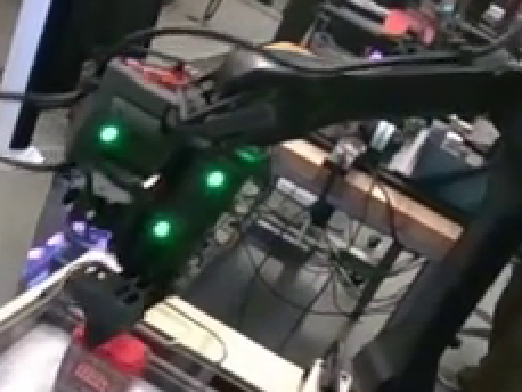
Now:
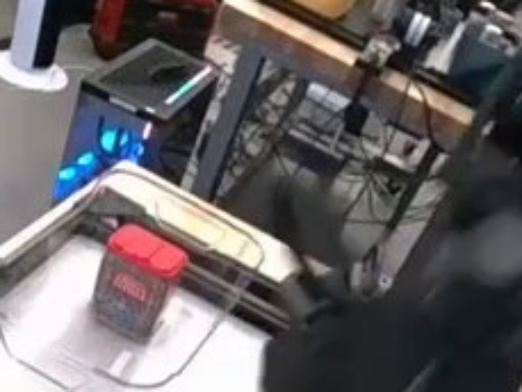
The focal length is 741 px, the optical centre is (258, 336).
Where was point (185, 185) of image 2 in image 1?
hidden
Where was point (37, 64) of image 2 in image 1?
[14, 145]
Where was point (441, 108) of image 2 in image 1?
[403, 208]
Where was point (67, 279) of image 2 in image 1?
[28, 367]
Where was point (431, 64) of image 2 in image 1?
[395, 167]
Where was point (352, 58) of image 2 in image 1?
[320, 158]
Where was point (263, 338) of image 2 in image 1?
out of view
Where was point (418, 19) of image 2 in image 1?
[383, 126]
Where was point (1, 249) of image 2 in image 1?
out of view
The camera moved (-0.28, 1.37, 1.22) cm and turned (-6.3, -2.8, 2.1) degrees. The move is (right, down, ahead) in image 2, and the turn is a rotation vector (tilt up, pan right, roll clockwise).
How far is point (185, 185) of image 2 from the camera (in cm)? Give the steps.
Same point in image 1: hidden, so can't triangulate
Depth by eye ≈ 208.5 cm
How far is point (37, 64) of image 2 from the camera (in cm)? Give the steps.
Same point in image 1: (14, 145)
Lens distortion: small
With the camera's turn undone = (14, 145) rotated by (6.3, 2.8, -2.1) degrees = (37, 68)
Shift in y = 68 - 64 = 4 px, too small to triangulate
Depth by eye ≈ 283.3 cm
